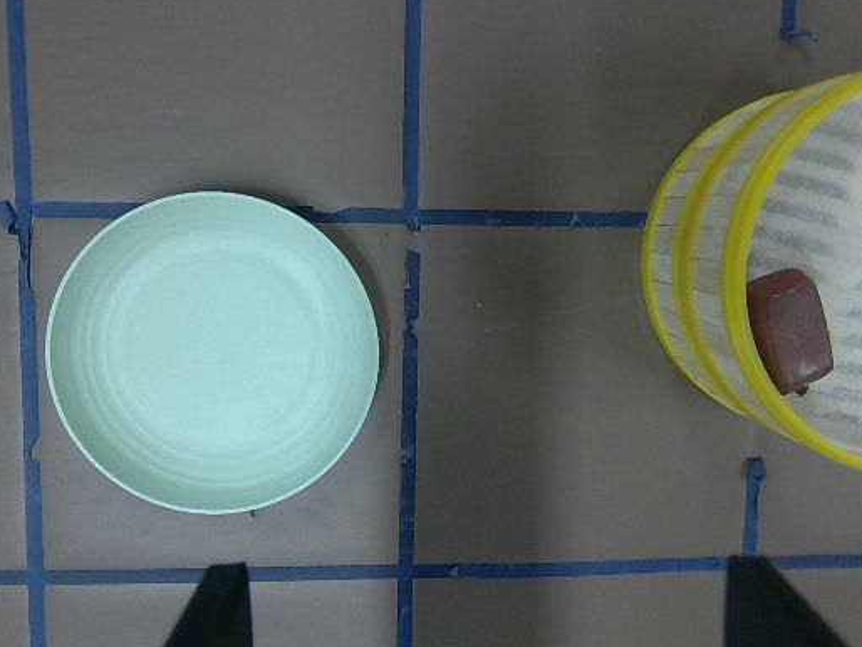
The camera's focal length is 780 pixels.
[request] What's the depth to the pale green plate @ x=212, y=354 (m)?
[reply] ~0.501 m
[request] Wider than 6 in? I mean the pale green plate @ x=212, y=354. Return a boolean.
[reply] true
